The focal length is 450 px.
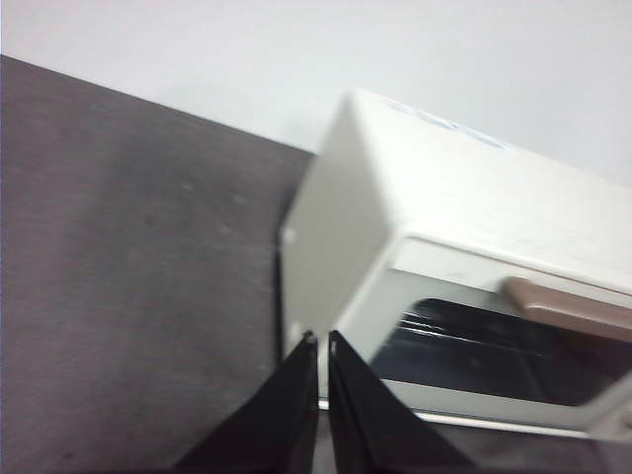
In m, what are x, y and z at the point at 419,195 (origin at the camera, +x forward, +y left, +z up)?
(0.269, -0.057, 0.026)

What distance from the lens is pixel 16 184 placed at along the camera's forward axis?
0.42 metres

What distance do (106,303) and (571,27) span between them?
0.68 m

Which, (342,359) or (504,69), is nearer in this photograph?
(342,359)

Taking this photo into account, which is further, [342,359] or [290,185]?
[290,185]

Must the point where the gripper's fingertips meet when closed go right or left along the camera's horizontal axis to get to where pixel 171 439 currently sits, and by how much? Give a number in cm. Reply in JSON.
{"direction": "left", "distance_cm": 10.4}

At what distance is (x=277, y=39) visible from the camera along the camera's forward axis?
602 mm

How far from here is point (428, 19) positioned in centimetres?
59.9

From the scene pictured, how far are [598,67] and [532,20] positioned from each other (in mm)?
142

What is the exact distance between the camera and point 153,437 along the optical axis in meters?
0.30

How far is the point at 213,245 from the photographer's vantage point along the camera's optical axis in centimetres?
46.6

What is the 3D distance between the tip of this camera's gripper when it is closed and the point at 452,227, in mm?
153

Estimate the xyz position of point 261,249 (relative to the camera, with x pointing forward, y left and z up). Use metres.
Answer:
(0.490, 0.069, -0.013)

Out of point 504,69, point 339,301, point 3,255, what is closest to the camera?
point 339,301

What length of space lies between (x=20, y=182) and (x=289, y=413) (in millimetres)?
457

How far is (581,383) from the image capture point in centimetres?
37.8

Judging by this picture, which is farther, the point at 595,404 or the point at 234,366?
the point at 595,404

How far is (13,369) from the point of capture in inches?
11.69

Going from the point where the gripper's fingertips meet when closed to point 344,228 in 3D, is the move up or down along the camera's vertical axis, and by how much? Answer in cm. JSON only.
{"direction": "up", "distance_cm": 3.6}

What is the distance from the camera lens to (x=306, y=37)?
602mm

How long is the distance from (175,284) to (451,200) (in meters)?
0.26

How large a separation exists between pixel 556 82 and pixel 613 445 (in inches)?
19.64

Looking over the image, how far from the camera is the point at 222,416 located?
13.02 inches

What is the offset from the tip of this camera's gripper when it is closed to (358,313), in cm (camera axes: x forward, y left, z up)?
(15.2, -2.1, -1.7)

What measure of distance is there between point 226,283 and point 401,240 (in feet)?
0.78

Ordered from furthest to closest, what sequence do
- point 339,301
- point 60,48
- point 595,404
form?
point 60,48 → point 595,404 → point 339,301

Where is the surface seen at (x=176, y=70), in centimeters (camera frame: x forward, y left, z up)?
(61.8, 20.2, 22.9)
